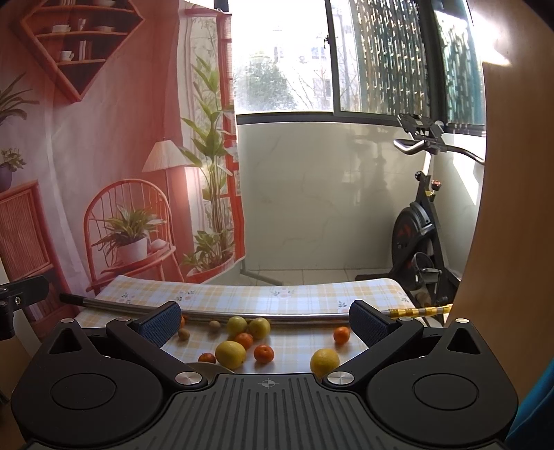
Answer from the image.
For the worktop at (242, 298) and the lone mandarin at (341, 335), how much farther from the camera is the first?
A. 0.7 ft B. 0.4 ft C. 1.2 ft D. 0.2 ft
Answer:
A.
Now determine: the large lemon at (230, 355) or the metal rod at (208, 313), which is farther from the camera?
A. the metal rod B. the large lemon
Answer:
A.
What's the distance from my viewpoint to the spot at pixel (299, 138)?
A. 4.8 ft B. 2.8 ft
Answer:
A.
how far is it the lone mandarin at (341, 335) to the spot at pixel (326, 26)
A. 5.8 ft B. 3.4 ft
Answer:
A.
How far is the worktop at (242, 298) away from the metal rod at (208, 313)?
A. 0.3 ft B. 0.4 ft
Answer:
B.
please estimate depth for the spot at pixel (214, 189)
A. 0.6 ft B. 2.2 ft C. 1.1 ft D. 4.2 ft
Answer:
D.
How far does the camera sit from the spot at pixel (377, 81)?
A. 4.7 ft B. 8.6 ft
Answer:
A.
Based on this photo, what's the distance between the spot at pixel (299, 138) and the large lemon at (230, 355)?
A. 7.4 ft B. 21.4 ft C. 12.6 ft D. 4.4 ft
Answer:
D.
